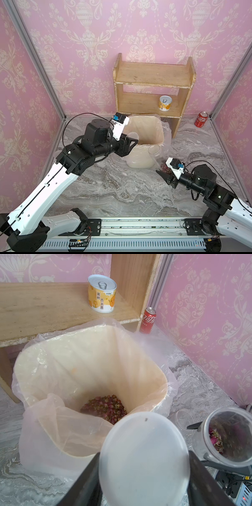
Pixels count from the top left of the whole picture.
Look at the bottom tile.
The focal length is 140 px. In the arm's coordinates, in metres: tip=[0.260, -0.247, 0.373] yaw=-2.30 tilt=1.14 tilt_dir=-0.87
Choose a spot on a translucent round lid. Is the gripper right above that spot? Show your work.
Translucent round lid: at (144, 458)
Going straight down, the gripper lands at: (145, 458)
Gap right in the image ~ -0.004 m
Gap up in the image ~ -0.003 m
Image right, in the arm's axes = (cos(yaw), sin(yaw)) = (cos(-2.30), sin(-2.30)) = (-0.666, -0.746)
Image up, in the arm's axes = (-sin(yaw), cos(yaw)) = (0.746, -0.666)
Move = gap right * image right + gap up * image up = -0.004 * (-0.666, -0.746) + (-0.003) * (0.746, -0.666) = (0.000, 0.005) m
Target = tip + move = (0.260, -0.247) + (0.000, 0.005) = (0.260, -0.242) m
Distance to move = sqrt(0.000**2 + 0.005**2) = 0.005 m
Lined up (within 0.02 m)? 0.005 < 0.02, so yes
